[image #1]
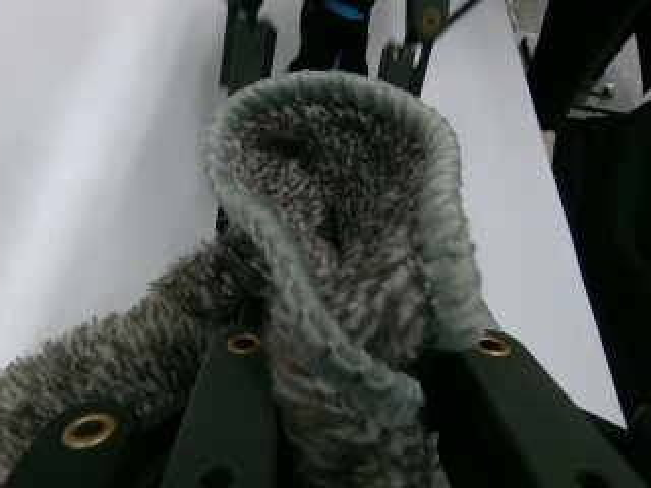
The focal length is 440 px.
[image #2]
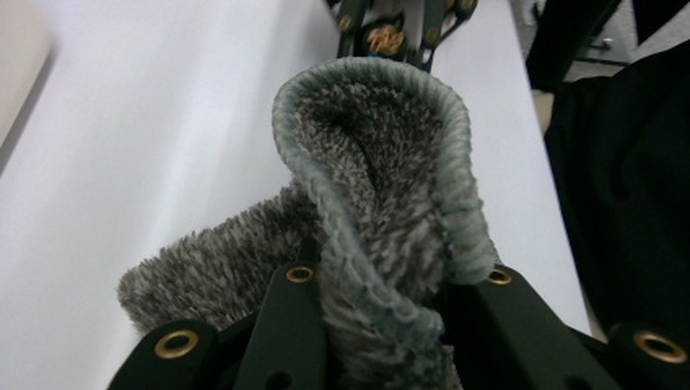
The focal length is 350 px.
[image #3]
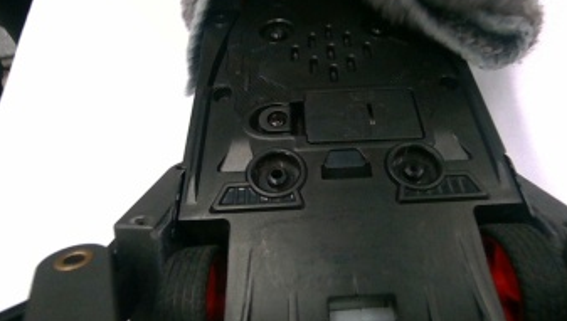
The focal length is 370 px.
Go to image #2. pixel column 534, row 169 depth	8.5 inches
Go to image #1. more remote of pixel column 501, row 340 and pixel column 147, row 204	Pixel column 147, row 204
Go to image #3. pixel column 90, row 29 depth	5.5 inches
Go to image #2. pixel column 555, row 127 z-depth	13.3 inches
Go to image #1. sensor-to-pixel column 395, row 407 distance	2.7 inches
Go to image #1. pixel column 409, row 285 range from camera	2.9 inches
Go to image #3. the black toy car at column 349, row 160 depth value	2.7 inches
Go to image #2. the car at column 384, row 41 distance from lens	7.1 inches
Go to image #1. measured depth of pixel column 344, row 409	2.6 inches
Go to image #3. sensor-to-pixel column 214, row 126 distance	3.0 inches
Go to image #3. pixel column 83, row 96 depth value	5.0 inches
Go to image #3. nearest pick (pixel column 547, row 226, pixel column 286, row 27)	Pixel column 547, row 226
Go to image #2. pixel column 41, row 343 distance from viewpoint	6.3 inches
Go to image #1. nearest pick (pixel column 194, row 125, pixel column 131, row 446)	Pixel column 131, row 446
